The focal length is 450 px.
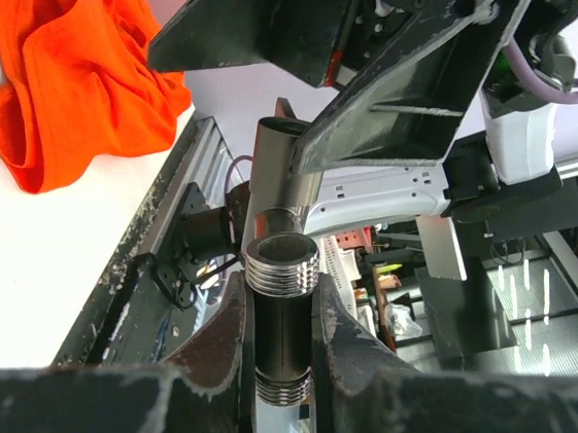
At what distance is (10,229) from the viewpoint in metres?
0.33

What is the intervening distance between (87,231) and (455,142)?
42.5 centimetres

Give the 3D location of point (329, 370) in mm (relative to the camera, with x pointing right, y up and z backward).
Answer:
(6, -24, -70)

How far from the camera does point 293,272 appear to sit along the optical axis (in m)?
0.11

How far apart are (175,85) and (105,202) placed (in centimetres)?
18.3

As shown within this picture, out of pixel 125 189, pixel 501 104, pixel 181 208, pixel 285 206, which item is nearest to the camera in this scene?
pixel 285 206

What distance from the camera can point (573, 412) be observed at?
0.103 ft

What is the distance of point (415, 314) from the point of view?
4.13m

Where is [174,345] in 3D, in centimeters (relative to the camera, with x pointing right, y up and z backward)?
(-12.6, -14.2, -49.0)

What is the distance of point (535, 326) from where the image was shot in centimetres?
408.7

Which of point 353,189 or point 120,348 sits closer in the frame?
point 120,348

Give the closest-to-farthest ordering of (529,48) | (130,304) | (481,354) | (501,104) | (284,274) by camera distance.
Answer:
(284,274) → (529,48) → (501,104) → (130,304) → (481,354)

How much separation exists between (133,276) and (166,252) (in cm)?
5.8

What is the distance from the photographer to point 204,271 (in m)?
0.60

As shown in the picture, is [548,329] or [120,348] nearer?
[120,348]

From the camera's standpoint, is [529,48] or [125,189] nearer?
[529,48]

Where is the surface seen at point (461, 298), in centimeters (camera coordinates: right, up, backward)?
(166.5, -79.9, -427.0)

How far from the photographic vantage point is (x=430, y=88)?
184mm

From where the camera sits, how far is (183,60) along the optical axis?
210mm

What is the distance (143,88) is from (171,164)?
16.4 cm

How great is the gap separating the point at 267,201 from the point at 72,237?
286 millimetres

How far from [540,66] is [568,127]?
63.4 centimetres

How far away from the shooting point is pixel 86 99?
1.353 ft
